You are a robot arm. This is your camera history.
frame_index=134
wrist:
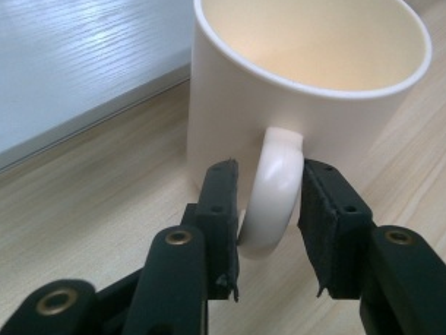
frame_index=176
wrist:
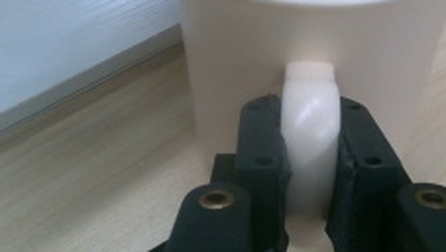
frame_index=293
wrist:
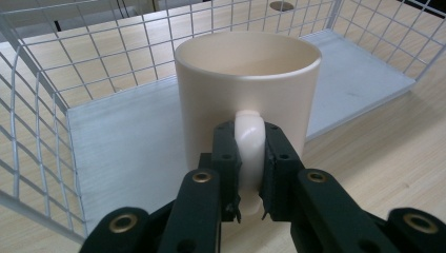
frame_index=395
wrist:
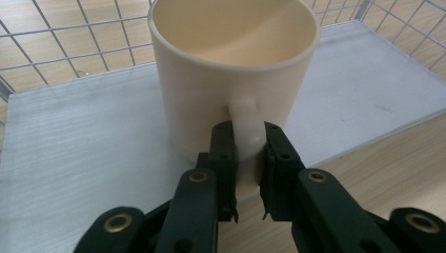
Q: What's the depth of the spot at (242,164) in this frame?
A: About 8.6 centimeters.
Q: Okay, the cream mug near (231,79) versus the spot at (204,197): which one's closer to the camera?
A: The spot at (204,197).
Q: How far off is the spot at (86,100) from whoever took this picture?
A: About 18.8 centimeters.
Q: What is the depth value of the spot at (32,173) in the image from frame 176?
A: About 17.4 centimeters.
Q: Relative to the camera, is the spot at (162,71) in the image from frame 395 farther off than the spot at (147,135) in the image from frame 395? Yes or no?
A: No.
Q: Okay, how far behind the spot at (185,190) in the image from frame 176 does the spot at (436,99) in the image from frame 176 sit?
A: About 2.6 centimeters.
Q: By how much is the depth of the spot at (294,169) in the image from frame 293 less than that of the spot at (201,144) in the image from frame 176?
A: 9.6 centimeters.
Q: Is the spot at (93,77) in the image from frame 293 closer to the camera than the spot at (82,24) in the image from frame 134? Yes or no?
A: No.
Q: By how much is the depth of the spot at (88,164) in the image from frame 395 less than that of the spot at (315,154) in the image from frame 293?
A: 7.7 centimeters.
